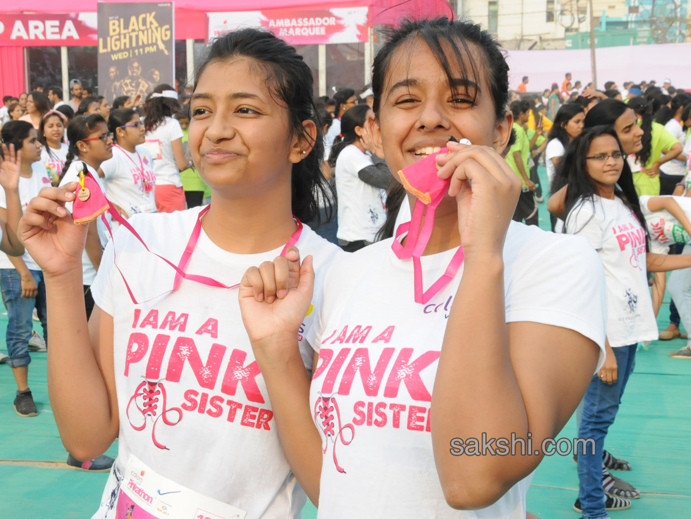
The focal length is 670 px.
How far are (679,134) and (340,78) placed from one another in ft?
32.0

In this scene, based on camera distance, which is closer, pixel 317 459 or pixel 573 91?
pixel 317 459

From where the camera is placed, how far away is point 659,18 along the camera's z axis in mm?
31594

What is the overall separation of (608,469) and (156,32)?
8.28m

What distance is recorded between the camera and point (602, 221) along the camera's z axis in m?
3.20

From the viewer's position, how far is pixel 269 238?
1624 mm

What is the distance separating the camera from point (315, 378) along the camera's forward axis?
1.29 metres

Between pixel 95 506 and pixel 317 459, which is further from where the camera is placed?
pixel 95 506

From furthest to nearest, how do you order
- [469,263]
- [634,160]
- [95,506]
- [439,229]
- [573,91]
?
[573,91], [634,160], [95,506], [439,229], [469,263]

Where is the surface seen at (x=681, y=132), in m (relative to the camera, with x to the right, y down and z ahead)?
(4.42, -1.67, 8.81)

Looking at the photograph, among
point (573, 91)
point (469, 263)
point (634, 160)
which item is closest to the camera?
point (469, 263)

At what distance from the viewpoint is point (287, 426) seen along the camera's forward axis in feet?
4.39

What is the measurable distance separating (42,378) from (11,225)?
186 centimetres

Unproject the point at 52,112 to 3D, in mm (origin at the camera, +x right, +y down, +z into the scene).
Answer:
(-2944, -1470, 6719)

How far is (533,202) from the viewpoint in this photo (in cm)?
771

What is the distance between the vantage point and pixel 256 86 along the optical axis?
154 cm

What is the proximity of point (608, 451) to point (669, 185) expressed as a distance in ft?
16.6

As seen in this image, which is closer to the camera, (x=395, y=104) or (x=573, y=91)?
(x=395, y=104)

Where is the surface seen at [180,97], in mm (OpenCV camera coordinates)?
(-704, -692, 2857)

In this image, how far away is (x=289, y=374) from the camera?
4.42ft

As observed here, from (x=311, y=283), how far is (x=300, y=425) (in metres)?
0.29

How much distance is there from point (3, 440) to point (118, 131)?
8.85 ft

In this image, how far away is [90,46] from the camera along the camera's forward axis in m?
18.0
